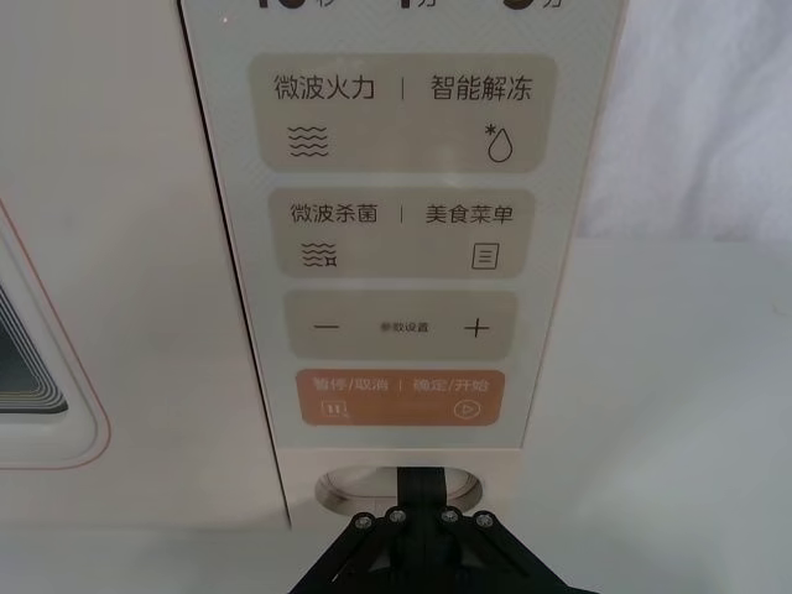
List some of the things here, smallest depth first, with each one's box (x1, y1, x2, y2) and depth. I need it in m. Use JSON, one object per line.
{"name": "white microwave oven", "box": [0, 0, 624, 527], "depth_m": 0.115}
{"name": "white cloth", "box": [579, 0, 792, 240], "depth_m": 0.437}

